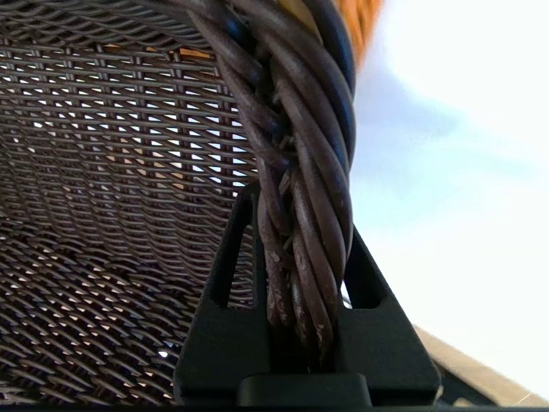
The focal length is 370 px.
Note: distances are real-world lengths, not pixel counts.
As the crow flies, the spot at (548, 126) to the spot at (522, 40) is 6.6cm.
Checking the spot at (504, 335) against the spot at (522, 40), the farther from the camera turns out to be the spot at (504, 335).
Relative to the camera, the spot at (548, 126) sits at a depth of 28.9cm.
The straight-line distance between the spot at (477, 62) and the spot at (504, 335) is 24.5cm.
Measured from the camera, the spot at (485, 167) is 31.5cm away.
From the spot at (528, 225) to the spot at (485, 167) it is 5.9cm.
